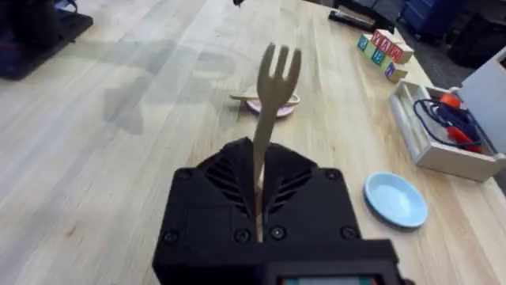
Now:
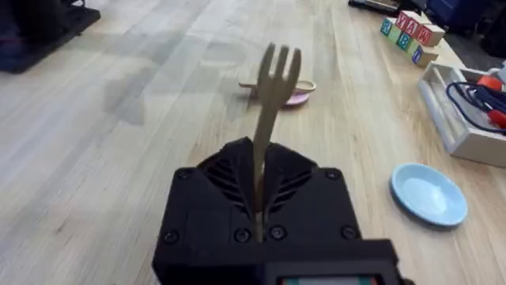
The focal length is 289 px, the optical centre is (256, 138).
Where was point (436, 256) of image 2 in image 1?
[400, 253]
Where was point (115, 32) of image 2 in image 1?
[108, 39]
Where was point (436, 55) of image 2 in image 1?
[405, 72]
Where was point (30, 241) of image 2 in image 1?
[45, 244]
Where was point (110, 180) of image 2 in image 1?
[114, 187]
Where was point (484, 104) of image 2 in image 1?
[445, 120]
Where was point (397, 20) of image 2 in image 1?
[372, 37]
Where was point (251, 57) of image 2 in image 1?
[240, 68]
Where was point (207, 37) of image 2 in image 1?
[198, 48]
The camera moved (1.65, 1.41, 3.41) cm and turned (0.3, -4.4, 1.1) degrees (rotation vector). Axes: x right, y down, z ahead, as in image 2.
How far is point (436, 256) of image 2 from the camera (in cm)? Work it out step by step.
In image 1: (400, 253)
Lens distortion: small
Corrected for the turn = (400, 253) rotated by (-0.3, 4.4, -1.1) degrees = (432, 257)
Parallax in x = 432 - 436 = -4 px, too small to triangulate
Depth ≈ 26.5 cm
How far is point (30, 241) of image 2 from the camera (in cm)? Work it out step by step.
In image 1: (45, 244)
Lens distortion: small
Corrected for the turn = (45, 244) rotated by (-0.3, 4.4, -1.1) degrees = (79, 244)
Parallax in x = 79 - 30 = 49 px
Pixels from centre = 79 - 256 = -177 px
Depth = (focal length · move right - pixels from centre · move ahead) / parallax = (289 · 1.65 - (-177) · 3.41) / 49 = (476.85 - (-603.57)) / 49 = 1080.42 / 49 = 22.0 cm
